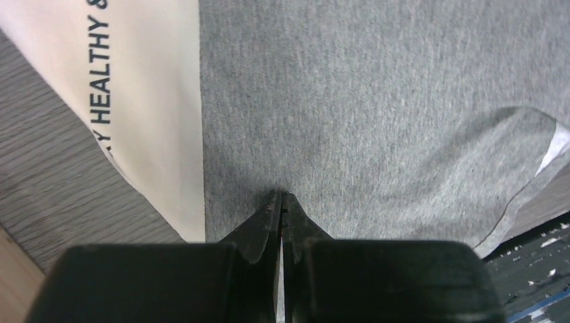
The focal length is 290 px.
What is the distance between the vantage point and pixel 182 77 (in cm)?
12.4

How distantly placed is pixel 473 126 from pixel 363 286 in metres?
0.157

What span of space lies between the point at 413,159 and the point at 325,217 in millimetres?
57

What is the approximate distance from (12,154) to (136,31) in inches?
3.04

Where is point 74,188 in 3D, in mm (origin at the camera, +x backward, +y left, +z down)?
(-133, 97, 12)

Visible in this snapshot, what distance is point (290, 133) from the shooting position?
0.467 ft

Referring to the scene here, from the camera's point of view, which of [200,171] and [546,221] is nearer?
[200,171]

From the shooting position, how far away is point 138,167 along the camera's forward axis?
131 millimetres

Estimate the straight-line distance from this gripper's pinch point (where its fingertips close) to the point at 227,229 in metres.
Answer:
0.032

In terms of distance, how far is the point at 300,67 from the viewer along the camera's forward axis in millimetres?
132

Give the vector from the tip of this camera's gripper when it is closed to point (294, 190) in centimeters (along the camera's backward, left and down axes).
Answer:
(-0.3, -0.8, -0.3)

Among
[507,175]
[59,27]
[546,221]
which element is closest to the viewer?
[59,27]

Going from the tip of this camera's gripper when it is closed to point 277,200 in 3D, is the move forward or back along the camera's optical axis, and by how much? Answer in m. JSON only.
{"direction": "back", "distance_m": 0.019}

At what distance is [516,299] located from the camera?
20.7 centimetres

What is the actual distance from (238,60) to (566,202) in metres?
0.222

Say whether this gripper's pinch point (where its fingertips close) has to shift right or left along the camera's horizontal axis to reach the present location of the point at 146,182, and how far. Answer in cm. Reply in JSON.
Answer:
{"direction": "left", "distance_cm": 6.2}

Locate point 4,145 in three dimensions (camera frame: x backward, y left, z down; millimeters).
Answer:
(-123, 120, -8)

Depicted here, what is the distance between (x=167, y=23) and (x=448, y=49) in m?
0.128

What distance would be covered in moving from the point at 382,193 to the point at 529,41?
0.340 feet

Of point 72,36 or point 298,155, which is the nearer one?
point 72,36

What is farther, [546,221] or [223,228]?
[546,221]

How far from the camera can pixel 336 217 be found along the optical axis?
6.35 inches

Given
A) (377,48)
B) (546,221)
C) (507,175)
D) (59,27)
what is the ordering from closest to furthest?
(59,27), (377,48), (507,175), (546,221)

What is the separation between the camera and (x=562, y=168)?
17.5 centimetres

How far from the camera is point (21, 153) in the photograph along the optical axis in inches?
4.91

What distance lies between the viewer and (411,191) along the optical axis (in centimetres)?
16.1

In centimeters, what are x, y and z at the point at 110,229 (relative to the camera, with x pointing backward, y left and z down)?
(-14.3, 8.6, 3.3)
